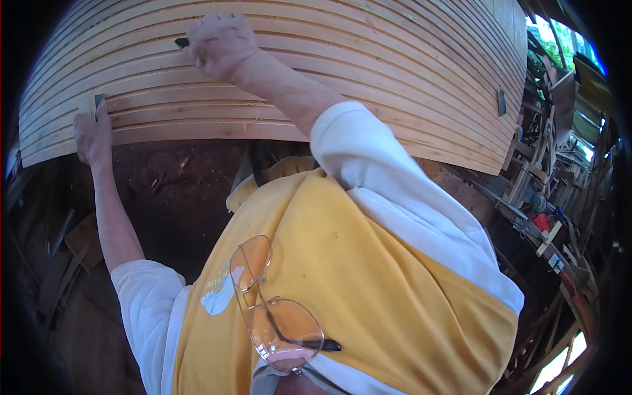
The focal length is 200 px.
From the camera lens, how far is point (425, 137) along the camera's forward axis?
46.2cm

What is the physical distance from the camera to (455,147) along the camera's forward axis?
20.29 inches

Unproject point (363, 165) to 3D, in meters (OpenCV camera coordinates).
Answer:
(0.055, -0.038, 0.233)

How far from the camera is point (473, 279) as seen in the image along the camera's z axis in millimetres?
101

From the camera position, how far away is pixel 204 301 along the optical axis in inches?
6.94

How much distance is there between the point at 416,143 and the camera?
0.47 m

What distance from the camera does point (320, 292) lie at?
13.2 centimetres

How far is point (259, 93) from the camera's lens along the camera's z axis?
0.777 ft

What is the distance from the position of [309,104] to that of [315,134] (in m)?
0.04

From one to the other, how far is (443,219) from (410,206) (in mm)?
36

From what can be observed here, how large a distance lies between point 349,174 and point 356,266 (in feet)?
0.45

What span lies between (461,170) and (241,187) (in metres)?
1.58

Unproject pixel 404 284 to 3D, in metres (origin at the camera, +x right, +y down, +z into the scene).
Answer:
(0.060, 0.059, 0.121)

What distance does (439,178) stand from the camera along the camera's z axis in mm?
1723

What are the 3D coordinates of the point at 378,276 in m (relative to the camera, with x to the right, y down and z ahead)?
(0.043, 0.054, 0.130)

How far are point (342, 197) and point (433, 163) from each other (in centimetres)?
187.5

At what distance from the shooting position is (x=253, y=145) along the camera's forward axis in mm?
664
